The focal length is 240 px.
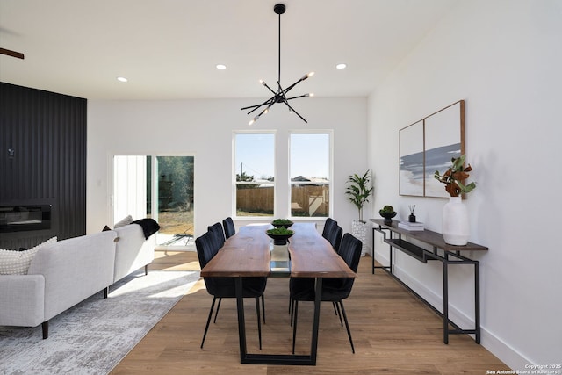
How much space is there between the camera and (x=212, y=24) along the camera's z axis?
2.58 metres

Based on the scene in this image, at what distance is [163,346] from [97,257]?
1.26 m

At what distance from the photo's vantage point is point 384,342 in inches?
80.7

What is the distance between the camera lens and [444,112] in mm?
2441

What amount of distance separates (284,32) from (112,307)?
358cm

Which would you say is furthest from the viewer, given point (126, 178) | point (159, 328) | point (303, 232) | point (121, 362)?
point (126, 178)

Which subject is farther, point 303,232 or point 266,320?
point 303,232

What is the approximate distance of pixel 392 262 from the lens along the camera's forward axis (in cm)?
365

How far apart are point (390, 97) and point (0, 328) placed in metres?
5.26

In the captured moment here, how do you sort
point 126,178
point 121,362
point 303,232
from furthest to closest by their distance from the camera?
point 126,178, point 303,232, point 121,362

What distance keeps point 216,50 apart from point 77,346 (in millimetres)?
3377

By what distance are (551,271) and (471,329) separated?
0.92 meters

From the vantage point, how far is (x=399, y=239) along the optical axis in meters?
3.08

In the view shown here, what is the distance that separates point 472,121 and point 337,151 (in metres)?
2.70

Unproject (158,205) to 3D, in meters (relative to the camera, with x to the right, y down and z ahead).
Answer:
(-2.52, 0.38, 4.96)

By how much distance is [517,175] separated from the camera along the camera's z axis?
1700 mm

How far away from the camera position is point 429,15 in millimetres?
2467

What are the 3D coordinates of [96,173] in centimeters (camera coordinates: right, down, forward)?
(-376, -29, 490)

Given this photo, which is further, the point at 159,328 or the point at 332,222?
the point at 332,222

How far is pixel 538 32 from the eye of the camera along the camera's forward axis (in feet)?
5.15

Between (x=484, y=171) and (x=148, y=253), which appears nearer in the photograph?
(x=484, y=171)

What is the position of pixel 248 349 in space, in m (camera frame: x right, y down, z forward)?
(-0.26, 1.31, 1.94)

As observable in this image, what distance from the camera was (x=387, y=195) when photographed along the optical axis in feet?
12.6
